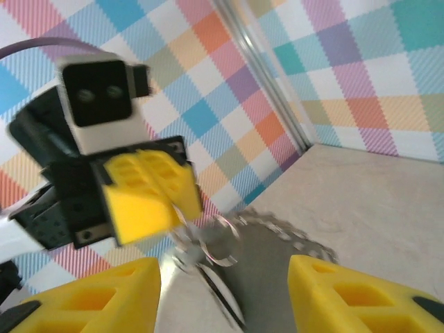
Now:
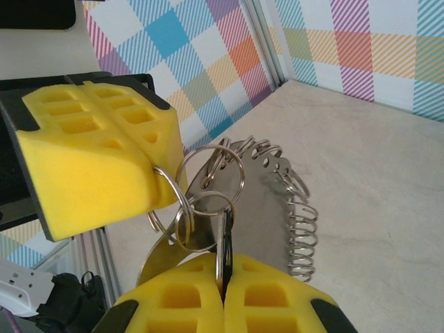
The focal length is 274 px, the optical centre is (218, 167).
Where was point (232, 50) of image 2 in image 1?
[257, 125]
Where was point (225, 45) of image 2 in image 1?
[250, 121]
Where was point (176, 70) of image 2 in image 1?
[209, 146]
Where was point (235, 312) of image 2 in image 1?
on the gripper
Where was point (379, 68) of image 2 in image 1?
[393, 125]
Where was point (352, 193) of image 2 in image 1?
[388, 248]
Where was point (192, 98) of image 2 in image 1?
[225, 169]
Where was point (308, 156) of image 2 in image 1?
[339, 214]
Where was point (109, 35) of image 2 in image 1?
[153, 124]
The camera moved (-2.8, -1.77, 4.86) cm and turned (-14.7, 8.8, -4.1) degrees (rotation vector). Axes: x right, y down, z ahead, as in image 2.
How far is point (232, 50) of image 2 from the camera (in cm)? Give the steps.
Same point in image 1: (257, 125)
Lens distortion: small
Corrected for the turn = (257, 125) rotated by (14.7, -8.8, 4.1) degrees = (222, 51)
Shift in x = 222 − 232 = -10 px
Pixels from centre = 222 − 218 = 4 px
Depth = (focal length × move right − pixels from centre × move ahead) / shift = (274 × (-2.8) − 4 × 4.86) / (-10) = (-767.2 − 19.44) / (-10) = -786.64 / (-10) = 78.7 cm
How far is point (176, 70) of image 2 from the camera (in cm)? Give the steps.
Same point in image 1: (209, 146)
Lens distortion: small
Corrected for the turn = (209, 146) rotated by (14.7, -8.8, 4.1) degrees = (169, 69)
Shift in x = 169 − 176 = -7 px, too small to triangulate
Depth by eye ≈ 73.4 cm
